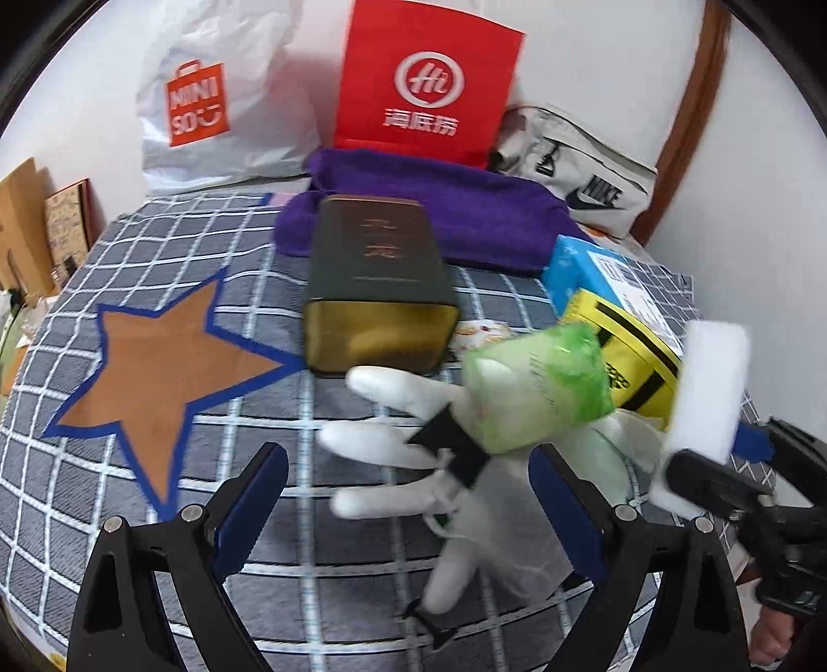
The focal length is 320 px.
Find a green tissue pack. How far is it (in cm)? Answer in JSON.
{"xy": [538, 383], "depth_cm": 12.5}
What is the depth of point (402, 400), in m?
0.168
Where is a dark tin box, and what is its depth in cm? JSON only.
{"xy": [378, 290], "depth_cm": 14.6}
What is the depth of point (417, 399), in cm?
16.7
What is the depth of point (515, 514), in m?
0.129
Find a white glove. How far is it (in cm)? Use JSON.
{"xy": [393, 440], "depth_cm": 14.9}
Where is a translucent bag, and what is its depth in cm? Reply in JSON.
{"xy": [517, 522], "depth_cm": 12.7}
